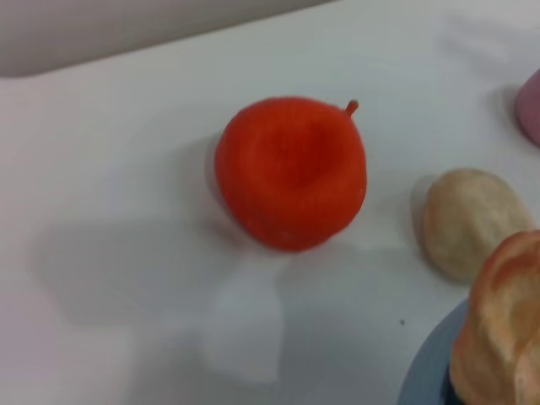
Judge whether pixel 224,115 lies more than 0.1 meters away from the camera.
yes
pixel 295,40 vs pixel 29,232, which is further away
pixel 295,40
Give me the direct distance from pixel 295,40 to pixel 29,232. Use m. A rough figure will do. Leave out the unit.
0.22
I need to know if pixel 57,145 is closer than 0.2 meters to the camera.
no
